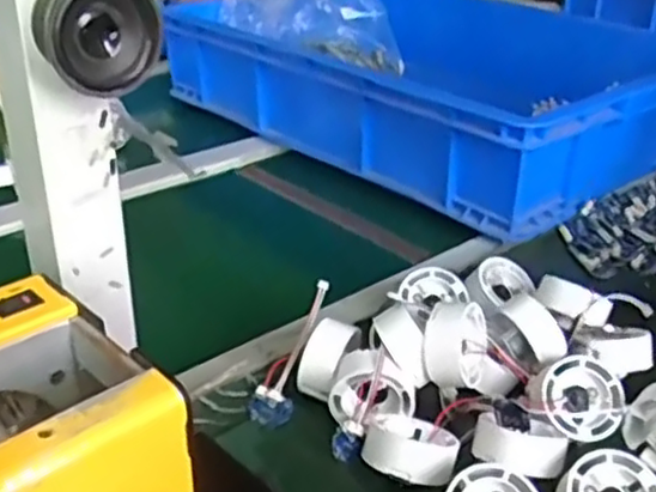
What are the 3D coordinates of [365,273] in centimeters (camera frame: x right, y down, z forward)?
(5.1, 3.7, 105.7)

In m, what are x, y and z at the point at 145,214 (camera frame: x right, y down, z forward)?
(-0.263, -0.044, 1.145)

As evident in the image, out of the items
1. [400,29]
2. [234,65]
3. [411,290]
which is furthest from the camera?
[400,29]

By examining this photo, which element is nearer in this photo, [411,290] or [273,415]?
[273,415]

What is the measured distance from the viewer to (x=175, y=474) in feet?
1.083

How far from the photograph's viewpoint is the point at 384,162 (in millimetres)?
820

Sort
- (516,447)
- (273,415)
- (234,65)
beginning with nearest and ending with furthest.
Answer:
(516,447) < (273,415) < (234,65)

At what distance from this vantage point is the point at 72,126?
15.53 inches

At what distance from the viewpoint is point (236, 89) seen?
1.003 metres

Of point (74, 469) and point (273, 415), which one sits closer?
point (74, 469)

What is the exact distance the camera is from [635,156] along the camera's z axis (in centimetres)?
81.0

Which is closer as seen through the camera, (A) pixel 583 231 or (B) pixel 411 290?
(B) pixel 411 290

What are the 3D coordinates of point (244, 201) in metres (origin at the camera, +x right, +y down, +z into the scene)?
(-0.114, -0.061, 1.092)

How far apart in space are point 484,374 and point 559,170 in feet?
0.985

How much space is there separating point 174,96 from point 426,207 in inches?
17.92

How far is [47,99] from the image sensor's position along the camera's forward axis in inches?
14.97

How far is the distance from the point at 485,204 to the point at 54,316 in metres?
0.467

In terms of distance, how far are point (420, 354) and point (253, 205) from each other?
2.070ft

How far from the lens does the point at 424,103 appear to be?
74.7cm

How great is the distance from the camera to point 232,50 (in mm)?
959

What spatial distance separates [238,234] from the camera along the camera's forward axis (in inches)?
44.05

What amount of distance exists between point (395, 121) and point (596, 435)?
393 mm

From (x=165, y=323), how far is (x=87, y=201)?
792 mm
